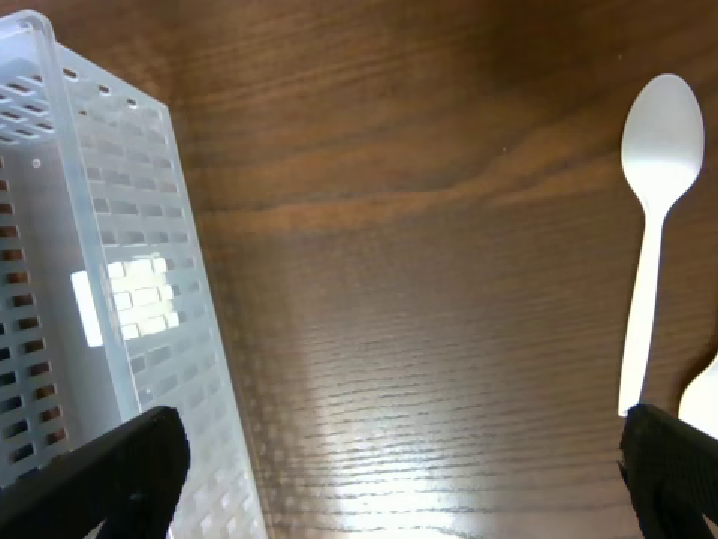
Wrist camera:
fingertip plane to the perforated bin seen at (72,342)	16.9 cm
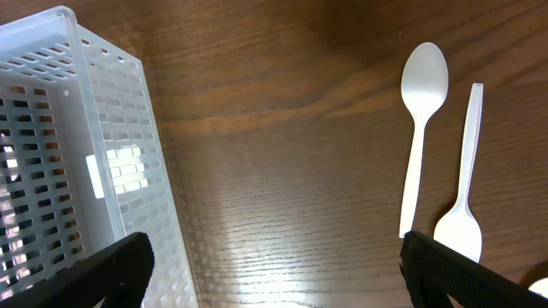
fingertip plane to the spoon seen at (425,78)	16.6 cm
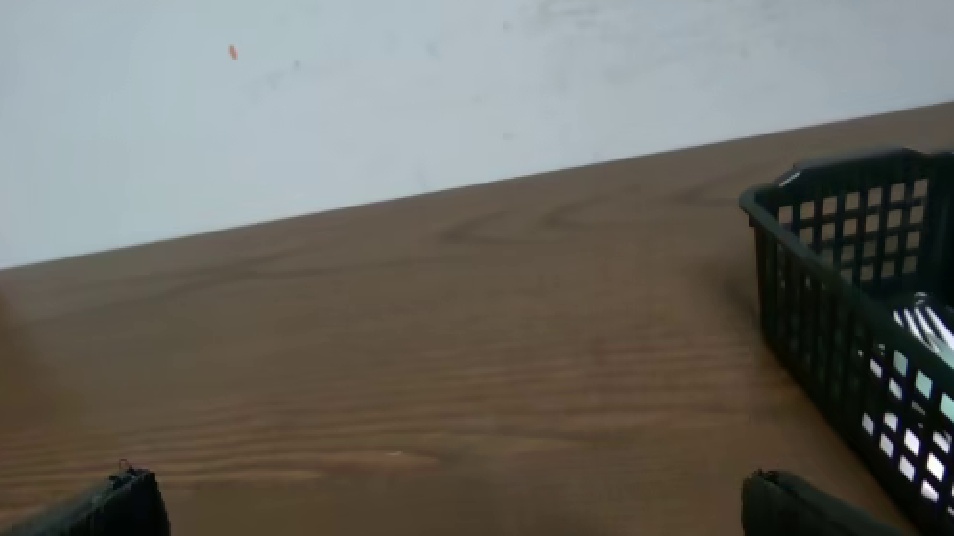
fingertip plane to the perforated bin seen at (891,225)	26.1 cm
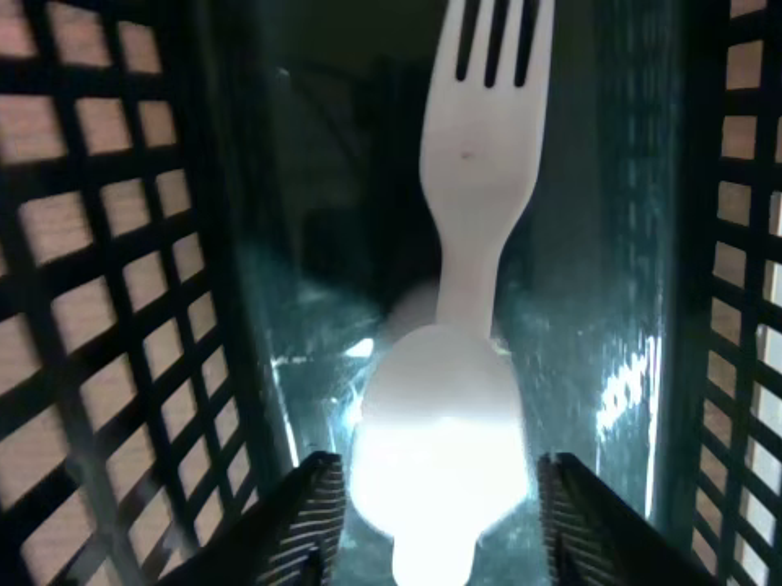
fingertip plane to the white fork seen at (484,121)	4.5 cm
